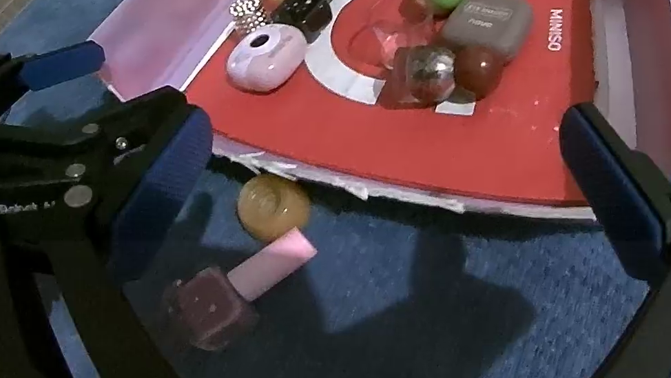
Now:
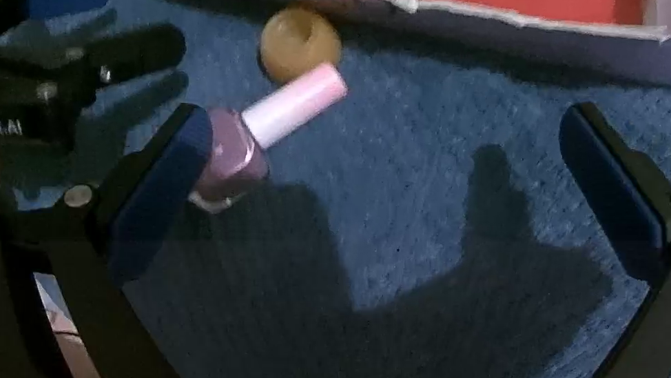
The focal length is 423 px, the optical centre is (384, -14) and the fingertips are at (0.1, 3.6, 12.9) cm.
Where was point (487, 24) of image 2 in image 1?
[432, 207]
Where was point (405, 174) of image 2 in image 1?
[372, 321]
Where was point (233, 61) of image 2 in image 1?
[214, 215]
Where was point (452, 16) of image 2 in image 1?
[402, 201]
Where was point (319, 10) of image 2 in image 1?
[285, 177]
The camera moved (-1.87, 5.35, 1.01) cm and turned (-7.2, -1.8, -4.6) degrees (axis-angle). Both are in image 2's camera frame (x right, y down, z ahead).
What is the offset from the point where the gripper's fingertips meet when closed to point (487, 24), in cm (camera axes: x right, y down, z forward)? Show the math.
Match in image 1: (432, 207)
Lens distortion: too large to triangulate
Estimated depth ≈ 14.5 cm
Right of the camera = (x - centre x) * depth / focal length = (487 - 384) * 14.5 / 423 = 3.5 cm
Down from the camera = (y - centre y) * depth / focal length = (24 - (-14)) * 14.5 / 423 = 1.3 cm
From the fingertips = (right, down, depth) - fingertips = (3.5, 1.3, 14.5) - (0.1, 3.6, 12.9) = (3.4, -2.3, 1.6) cm
Between the fingers? no
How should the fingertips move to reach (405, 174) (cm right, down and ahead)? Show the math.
Match in image 1: (372, 321)
Lens distortion: too large to triangulate
Estimated depth ≈ 14.2 cm
Right of the camera ≈ 0.8 cm
Down from the camera ≈ 6.8 cm
From the fingertips = (right, down, depth) - fingertips = (0.8, 6.8, 14.2) - (0.1, 3.6, 12.9) = (0.7, 3.2, 1.3) cm
Between the fingers? no
